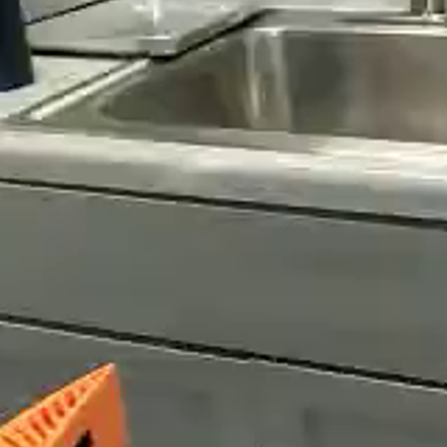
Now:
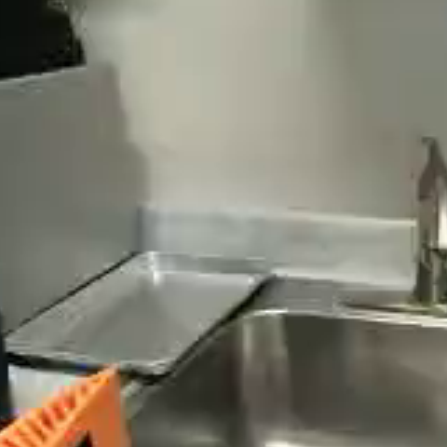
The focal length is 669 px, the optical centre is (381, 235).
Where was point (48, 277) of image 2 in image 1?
out of view
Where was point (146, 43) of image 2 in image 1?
out of view
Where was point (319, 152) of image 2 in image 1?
out of view
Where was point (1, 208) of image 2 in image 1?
out of view
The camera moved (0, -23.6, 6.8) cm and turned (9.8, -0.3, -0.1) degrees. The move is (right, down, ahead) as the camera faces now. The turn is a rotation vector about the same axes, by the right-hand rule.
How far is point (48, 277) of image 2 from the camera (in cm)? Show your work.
In image 1: out of view, so can't triangulate
Depth: about 86.8 cm
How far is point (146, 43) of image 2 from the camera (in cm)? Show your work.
In image 1: out of view, so can't triangulate
Depth: about 101.7 cm
